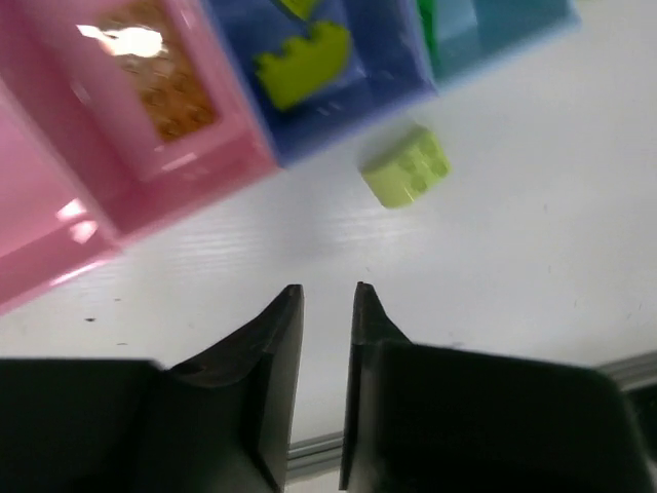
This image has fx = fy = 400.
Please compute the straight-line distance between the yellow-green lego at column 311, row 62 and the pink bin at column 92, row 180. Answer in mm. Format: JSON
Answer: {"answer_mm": 111}
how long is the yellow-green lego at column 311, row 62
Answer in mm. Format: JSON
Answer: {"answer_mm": 47}
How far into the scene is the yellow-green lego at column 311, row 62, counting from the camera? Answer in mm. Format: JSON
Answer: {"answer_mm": 191}
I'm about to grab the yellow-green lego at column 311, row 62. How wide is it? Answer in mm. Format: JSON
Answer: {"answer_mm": 26}
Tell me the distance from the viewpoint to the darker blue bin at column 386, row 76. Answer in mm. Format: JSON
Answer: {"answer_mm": 199}
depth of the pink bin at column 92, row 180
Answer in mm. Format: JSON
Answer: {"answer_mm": 168}
